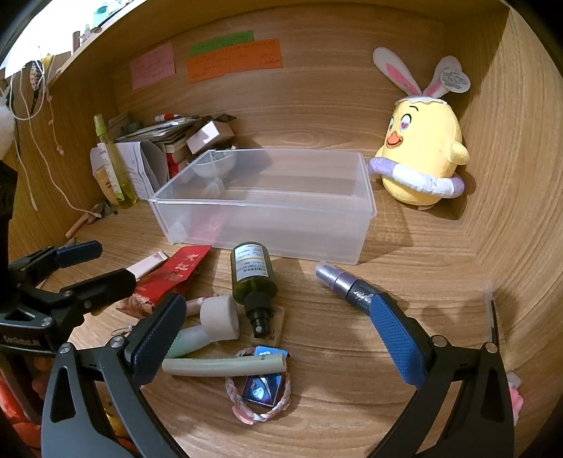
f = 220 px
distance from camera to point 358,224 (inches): 7.6
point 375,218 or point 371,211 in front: point 371,211
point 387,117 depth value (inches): 13.0
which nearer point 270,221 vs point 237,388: point 237,388
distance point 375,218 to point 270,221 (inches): 6.6
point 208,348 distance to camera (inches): 6.8
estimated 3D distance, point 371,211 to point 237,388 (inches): 7.5
